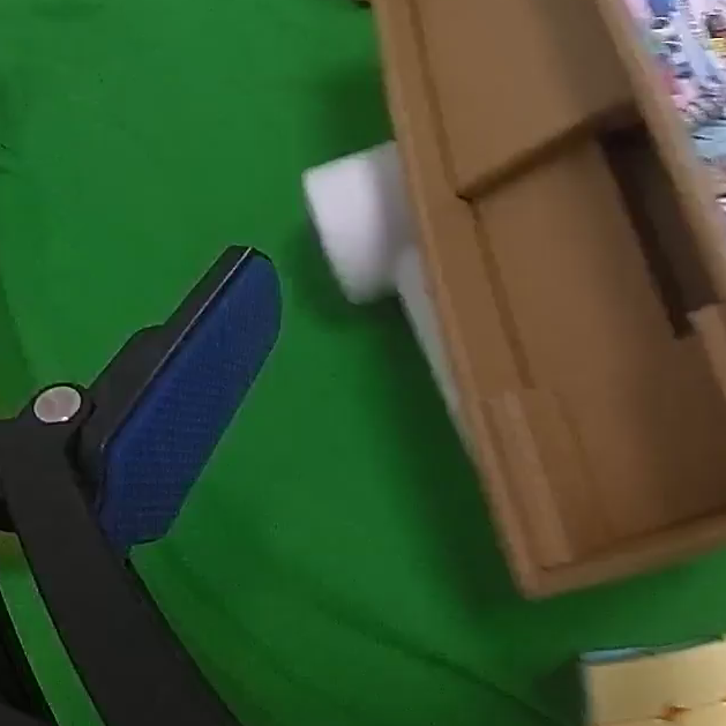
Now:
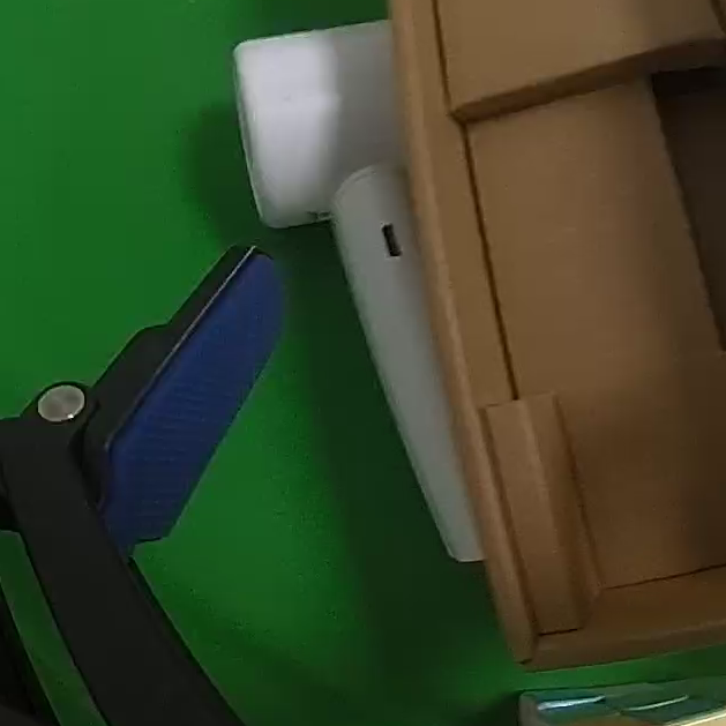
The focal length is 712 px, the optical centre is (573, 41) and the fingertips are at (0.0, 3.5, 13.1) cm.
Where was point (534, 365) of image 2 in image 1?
[544, 373]
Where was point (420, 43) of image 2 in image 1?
[420, 146]
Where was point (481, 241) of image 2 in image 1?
[492, 285]
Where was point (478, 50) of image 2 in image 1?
[465, 144]
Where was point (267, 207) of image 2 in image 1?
[349, 291]
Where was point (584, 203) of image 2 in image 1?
[556, 246]
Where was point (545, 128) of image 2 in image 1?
[522, 194]
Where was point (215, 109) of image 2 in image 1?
[311, 227]
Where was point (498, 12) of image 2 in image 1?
[480, 111]
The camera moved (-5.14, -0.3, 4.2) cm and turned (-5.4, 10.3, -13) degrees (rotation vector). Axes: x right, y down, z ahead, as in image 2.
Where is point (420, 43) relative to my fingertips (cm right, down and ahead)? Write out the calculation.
Same point in image 1: (420, 146)
Lens distortion: small
Without the rotation = (420, 146) rotated by (5.4, -10.3, 13) degrees = (268, 29)
Parallax in x = 268 - 420 = -152 px
Pixels from centre = 268 - 573 = -305 px
Depth = (focal length * move right - pixels from centre * move ahead) / parallax = (712 * (-5.14) - (-305) * 4.2) / (-152) = (-3659.68 - (-1281)) / (-152) = -2378.68 / (-152) = 15.6 cm
Right of the camera = (x - centre x) * depth / focal length = (420 - 573) * 15.6 / 712 = -3.4 cm
Down from the camera = (y - centre y) * depth / focal length = (43 - 41) * 15.6 / 712 = 0.0 cm
From the fingertips = (right, down, depth) - fingertips = (-3.4, 0.0, 15.6) - (0.0, 3.5, 13.1) = (-3.4, -3.5, 2.5) cm
Is that point where the fingertips would close? no
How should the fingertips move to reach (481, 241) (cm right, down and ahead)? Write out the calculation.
Same point in image 1: (492, 285)
Lens distortion: small
Without the rotation = (492, 285) rotated by (5.4, -10.3, 13) degrees = (316, 182)
Parallax in x = 316 - 481 = -165 px
Pixels from centre = 316 - 573 = -257 px
Depth = (focal length * move right - pixels from centre * move ahead) / parallax = (712 * (-5.14) - (-257) * 4.2) / (-165) = (-3659.68 - (-1079.4)) / (-165) = -2580.28 / (-165) = 15.6 cm
Right of the camera = (x - centre x) * depth / focal length = (481 - 573) * 15.6 / 712 = -2.0 cm
Down from the camera = (y - centre y) * depth / focal length = (241 - 41) * 15.6 / 712 = 4.4 cm
From the fingertips = (right, down, depth) - fingertips = (-2.0, 4.4, 15.6) - (0.0, 3.5, 13.1) = (-2.0, 0.9, 2.5) cm
Is that point where the fingertips would close? no
